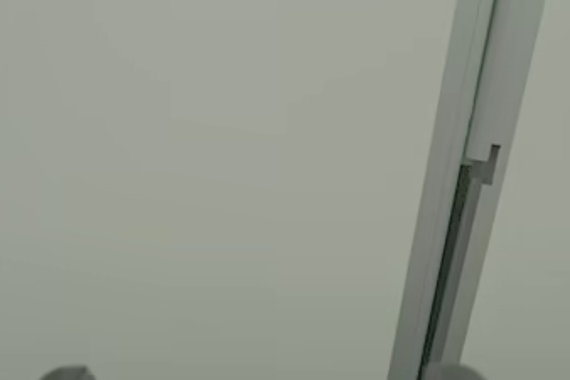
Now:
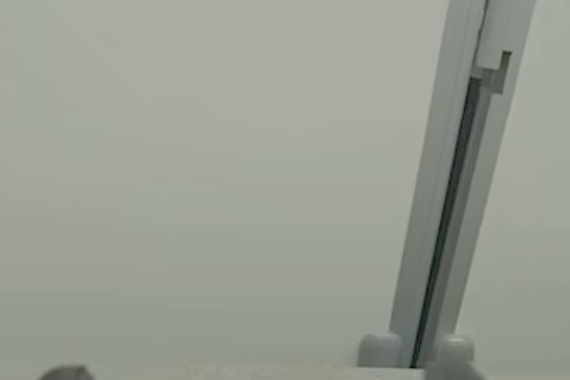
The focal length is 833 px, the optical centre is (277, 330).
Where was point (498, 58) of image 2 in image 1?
[487, 150]
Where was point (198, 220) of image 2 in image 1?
[190, 305]
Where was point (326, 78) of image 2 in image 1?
[318, 168]
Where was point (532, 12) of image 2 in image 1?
[520, 106]
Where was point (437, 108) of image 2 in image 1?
[428, 197]
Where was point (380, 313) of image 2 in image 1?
out of view
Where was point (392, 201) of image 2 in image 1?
[383, 287]
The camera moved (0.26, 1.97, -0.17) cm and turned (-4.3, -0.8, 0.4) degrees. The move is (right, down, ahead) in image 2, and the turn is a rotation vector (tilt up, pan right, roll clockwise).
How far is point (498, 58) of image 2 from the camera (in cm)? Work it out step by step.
Match in image 1: (487, 150)
Lens distortion: small
Without the rotation = (487, 150) rotated by (4.3, 0.8, -0.4) degrees = (502, 81)
Parallax in y = 81 - 58 = 23 px
Pixels from centre = 81 - 330 = -249 px
Depth = (focal length * move down - pixels from centre * move ahead) / parallax = (833 * 1.97 - (-249) * (-0.17)) / 23 = (1641.01 - 42.33) / 23 = 1598.68 / 23 = 69.5 cm
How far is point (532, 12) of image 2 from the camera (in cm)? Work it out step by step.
Match in image 1: (520, 106)
Lens distortion: small
Without the rotation = (520, 106) rotated by (4.3, 0.8, -0.4) degrees = (537, 35)
Parallax in y = 35 - 12 = 23 px
Pixels from centre = 35 - 330 = -295 px
Depth = (focal length * move down - pixels from centre * move ahead) / parallax = (833 * 1.97 - (-295) * (-0.17)) / 23 = (1641.01 - 50.15) / 23 = 1590.86 / 23 = 69.2 cm
